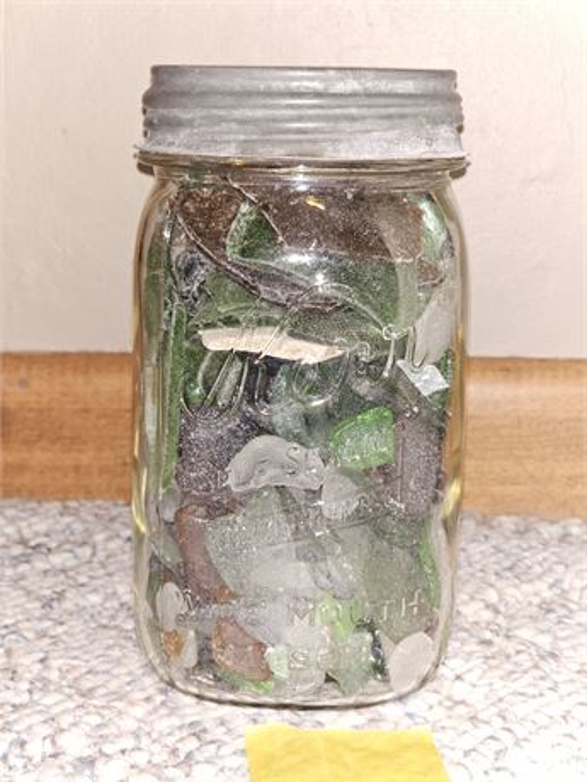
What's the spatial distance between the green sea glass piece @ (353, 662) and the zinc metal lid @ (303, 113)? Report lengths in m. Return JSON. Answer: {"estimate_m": 0.157}
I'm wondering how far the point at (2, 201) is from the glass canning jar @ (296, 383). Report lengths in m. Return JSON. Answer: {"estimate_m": 0.193}
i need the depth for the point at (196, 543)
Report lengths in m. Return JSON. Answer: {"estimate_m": 0.650}
